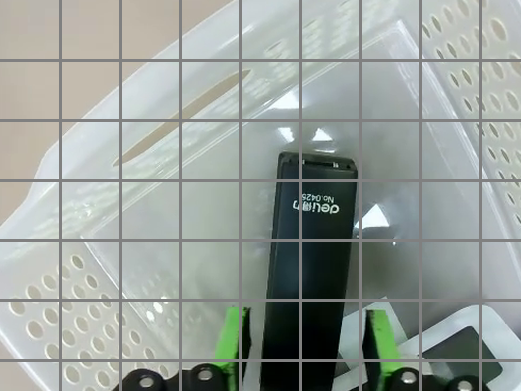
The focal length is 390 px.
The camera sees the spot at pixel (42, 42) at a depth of 17.3 cm.
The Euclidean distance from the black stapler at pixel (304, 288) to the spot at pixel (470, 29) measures 11.1 cm.
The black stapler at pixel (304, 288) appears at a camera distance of 14.1 cm.
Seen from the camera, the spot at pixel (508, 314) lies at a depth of 17.3 cm.
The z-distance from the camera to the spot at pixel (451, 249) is 17.1 cm.
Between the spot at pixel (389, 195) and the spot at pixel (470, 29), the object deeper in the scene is the spot at pixel (389, 195).
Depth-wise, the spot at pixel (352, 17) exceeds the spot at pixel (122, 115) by 2.0 cm.
